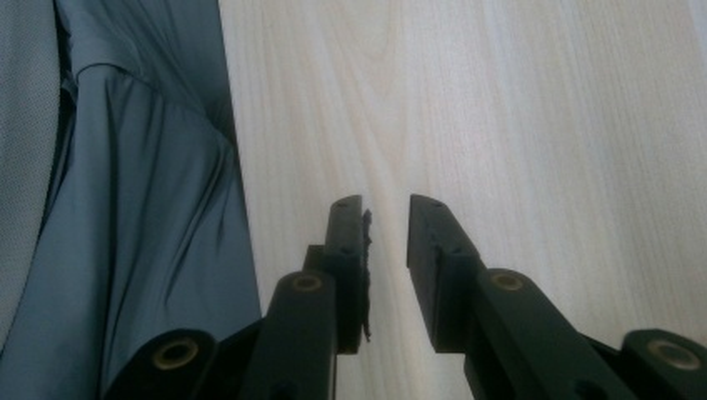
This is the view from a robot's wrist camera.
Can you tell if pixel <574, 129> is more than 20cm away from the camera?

No.

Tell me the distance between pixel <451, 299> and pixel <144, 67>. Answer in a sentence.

Pixel <144, 67> lies at a distance from pixel <451, 299> of about 21.6cm.

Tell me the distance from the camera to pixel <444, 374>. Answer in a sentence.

The distance from the camera to pixel <444, 374> comes out to 13.8cm.

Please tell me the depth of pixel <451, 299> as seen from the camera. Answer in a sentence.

From the lens, pixel <451, 299> is about 7.5cm away.

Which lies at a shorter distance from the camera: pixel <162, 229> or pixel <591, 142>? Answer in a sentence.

Of pixel <162, 229> and pixel <591, 142>, the camera is closer to pixel <591, 142>.

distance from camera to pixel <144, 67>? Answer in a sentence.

The distance between the lens and pixel <144, 67> is 20.7cm.

